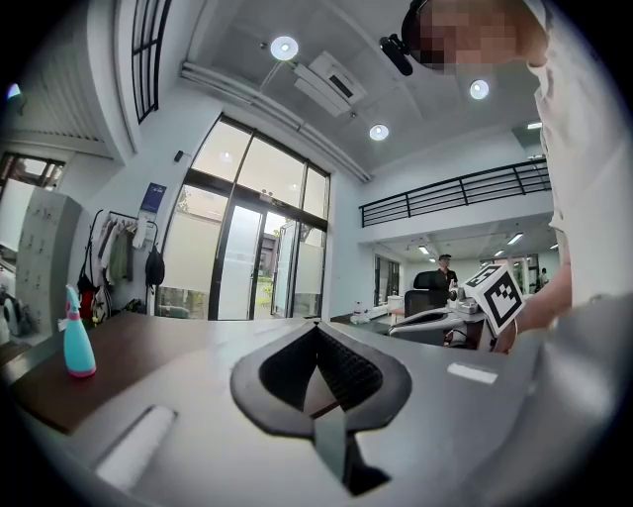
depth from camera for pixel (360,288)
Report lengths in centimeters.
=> 454.2 cm, roughly.
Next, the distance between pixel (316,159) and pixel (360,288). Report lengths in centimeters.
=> It comes to 413.5 cm.
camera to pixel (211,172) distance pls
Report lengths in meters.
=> It's about 2.323 m away.
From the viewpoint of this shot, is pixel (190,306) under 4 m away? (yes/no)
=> yes
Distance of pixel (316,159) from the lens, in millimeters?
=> It's roughly 3997 mm from the lens.
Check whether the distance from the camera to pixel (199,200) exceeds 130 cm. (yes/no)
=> yes
